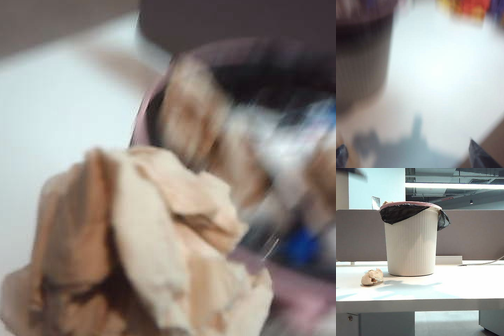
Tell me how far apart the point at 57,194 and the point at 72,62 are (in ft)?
2.689

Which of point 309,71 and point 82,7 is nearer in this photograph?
point 309,71

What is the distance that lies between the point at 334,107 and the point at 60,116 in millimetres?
470

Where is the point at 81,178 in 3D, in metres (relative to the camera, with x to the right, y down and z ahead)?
(-0.017, 0.002, 0.090)

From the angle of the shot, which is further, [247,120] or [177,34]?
[177,34]

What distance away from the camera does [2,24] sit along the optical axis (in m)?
2.472

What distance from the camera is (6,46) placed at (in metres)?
2.305

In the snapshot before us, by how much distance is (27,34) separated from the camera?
96.13 inches

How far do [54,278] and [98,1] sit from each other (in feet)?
9.949

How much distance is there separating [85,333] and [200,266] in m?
0.026

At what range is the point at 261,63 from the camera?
405 mm

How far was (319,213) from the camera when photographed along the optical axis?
0.301 metres

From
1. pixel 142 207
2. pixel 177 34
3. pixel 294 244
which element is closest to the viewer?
pixel 142 207

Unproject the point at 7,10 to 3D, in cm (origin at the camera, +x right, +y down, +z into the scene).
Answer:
(-93.4, -91.7, 260.1)

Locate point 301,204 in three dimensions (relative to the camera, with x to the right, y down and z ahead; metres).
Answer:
(0.089, 0.025, 0.306)

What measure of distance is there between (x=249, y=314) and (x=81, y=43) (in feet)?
2.964

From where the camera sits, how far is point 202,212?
0.311 feet

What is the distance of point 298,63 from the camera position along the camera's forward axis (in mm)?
408

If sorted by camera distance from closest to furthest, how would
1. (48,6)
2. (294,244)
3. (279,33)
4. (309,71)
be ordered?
(294,244)
(309,71)
(279,33)
(48,6)

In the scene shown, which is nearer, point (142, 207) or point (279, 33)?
point (142, 207)

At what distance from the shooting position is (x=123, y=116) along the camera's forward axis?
0.771m

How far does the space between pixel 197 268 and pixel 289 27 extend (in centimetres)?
63.2

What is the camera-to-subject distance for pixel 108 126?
747mm
